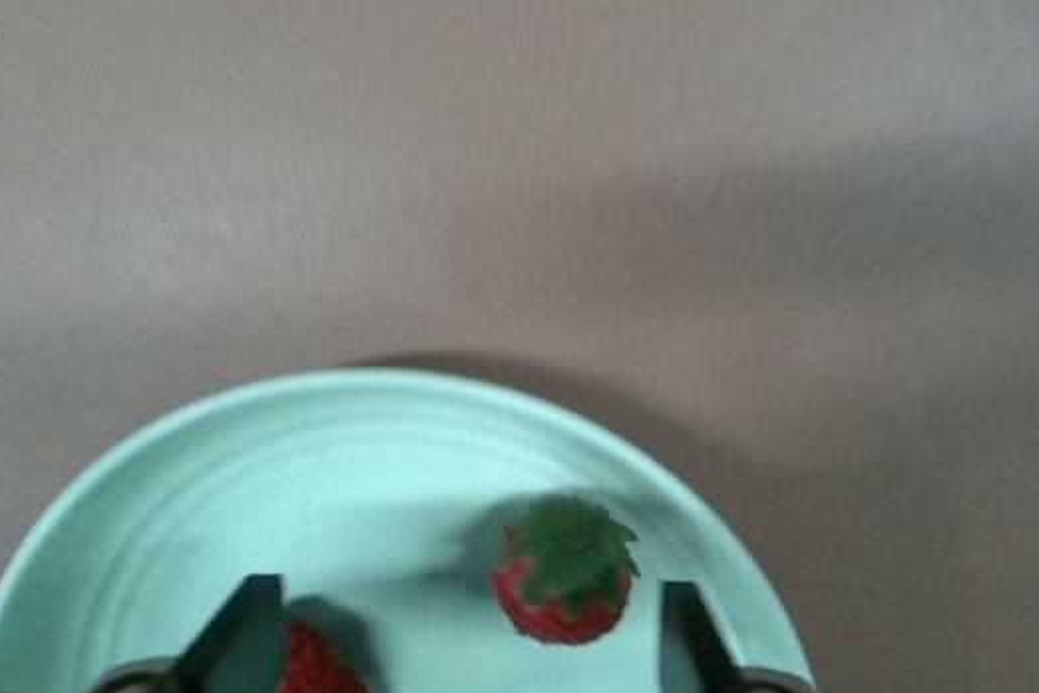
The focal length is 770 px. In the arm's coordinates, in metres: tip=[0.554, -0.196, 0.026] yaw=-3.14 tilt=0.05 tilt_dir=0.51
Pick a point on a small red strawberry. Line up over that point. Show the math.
Small red strawberry: at (564, 574)
Going straight down, the gripper lands at: (482, 585)
Gap right in the image ≈ 0.020 m
Gap up in the image ≈ 0.013 m
Image right, in the arm's axes = (cos(yaw), sin(yaw)) = (cos(-3.14), sin(-3.14)) = (-1.000, -0.002)
Image up, in the arm's axes = (-sin(yaw), cos(yaw)) = (0.002, -1.000)
Move = gap right × image right + gap up × image up = 0.020 × (-1.000, -0.002) + 0.013 × (0.002, -1.000) = (-0.020, -0.013) m
Target = tip + move = (0.554, -0.196) + (-0.020, -0.013) = (0.534, -0.209) m
Distance to move = √((-0.020)² + (-0.013)²) = 0.024 m
Lined up before the move (within 0.02 m)? 0.024 ≥ 0.02, so no
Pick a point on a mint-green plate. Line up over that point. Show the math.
Mint-green plate: at (369, 484)
Going straight down, the gripper lands at: (482, 585)
Gap right in the image ≈ -0.027 m
Gap up in the image ≈ 0.026 m
Image right, in the arm's axes = (cos(yaw), sin(yaw)) = (cos(-3.14), sin(-3.14)) = (-1.000, -0.002)
Image up, in the arm's axes = (-sin(yaw), cos(yaw)) = (0.002, -1.000)
Move = gap right × image right + gap up × image up = -0.027 × (-1.000, -0.002) + 0.026 × (0.002, -1.000) = (0.027, -0.026) m
Target = tip + move = (0.554, -0.196) + (0.027, -0.026) = (0.581, -0.222) m
Distance to move = √(0.027² + (-0.026)²) = 0.037 m
Lined up before the move (within 0.02 m)? 0.037 ≥ 0.02, so no
